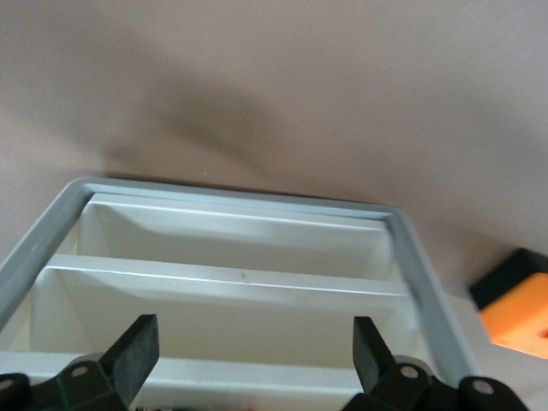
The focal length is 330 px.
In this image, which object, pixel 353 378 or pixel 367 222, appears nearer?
pixel 353 378

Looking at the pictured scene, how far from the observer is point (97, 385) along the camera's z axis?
0.310 feet

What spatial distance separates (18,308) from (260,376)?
0.489 ft

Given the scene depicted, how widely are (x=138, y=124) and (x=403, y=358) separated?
0.236 m

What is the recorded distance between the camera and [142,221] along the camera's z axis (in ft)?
0.928

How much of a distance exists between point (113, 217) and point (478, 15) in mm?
299

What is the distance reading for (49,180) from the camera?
0.956ft

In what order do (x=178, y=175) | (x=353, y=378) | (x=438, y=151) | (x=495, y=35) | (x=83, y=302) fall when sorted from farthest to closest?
(x=178, y=175)
(x=438, y=151)
(x=83, y=302)
(x=495, y=35)
(x=353, y=378)

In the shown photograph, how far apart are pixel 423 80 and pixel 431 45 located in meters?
0.022

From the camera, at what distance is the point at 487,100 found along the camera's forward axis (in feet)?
0.767

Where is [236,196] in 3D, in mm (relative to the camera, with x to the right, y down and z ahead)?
(-34, -11, 283)

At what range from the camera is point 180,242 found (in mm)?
300

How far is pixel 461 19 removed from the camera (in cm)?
20.3

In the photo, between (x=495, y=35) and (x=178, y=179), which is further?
(x=178, y=179)

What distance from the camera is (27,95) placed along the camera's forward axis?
0.797 ft

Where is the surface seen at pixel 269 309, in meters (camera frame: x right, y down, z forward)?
(-0.005, 0.074, 0.243)

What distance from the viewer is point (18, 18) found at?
211 mm
